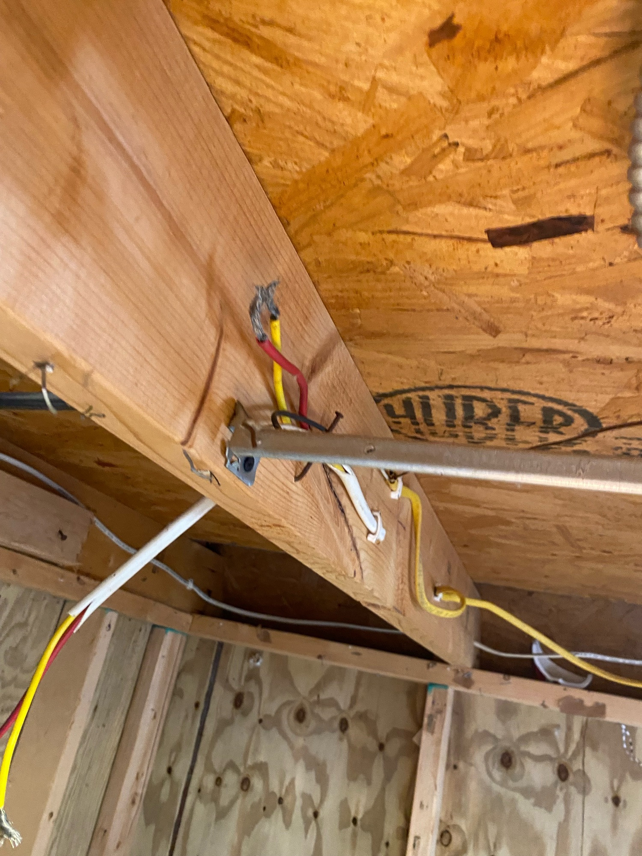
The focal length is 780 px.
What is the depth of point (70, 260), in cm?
35.5
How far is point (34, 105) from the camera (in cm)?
33.8
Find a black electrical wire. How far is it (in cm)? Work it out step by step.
Location: (296, 419)
Edge pixels: (272, 414), (327, 429)
Apparent size = √((327 - 272)² + (429 - 414)²) = 57 px
Physical size ≈ 3.6 cm
Distance from the camera = focal length × physical size / apparent size = 780 × 3.6 / 57 = 49.3 cm
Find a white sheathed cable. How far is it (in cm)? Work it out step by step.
Location: (141, 558)
Edge pixels: (71, 614), (211, 500)
Apparent size = √((211 - 71)² + (614 - 500)²) = 181 px
Physical size ≈ 12.7 cm
Distance from the camera = focal length × physical size / apparent size = 780 × 12.7 / 181 = 54.7 cm
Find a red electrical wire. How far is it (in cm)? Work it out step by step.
Location: (289, 370)
Edge pixels: (266, 339), (306, 415)
Apparent size = √((306 - 266)² + (415 - 339)²) = 86 px
Physical size ≈ 5.4 cm
Distance from the camera = focal length × physical size / apparent size = 780 × 5.4 / 86 = 49.0 cm
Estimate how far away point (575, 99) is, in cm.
39.4
